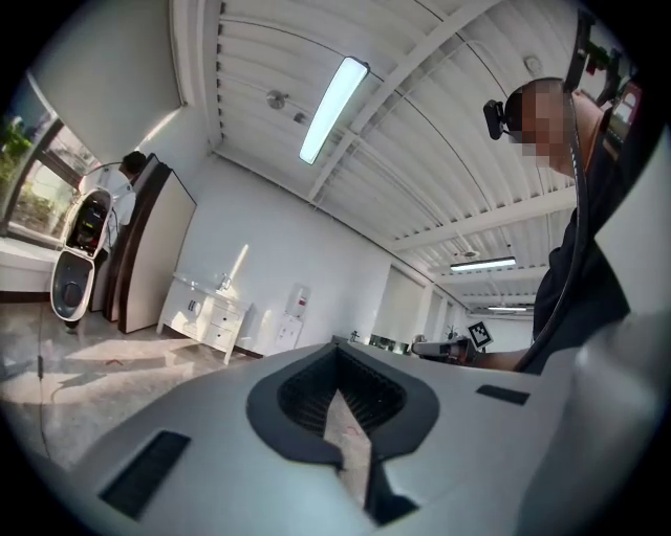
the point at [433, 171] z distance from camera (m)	1.51
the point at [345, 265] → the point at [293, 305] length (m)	1.27
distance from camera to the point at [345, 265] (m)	2.95
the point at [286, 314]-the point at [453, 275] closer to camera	point at [286, 314]
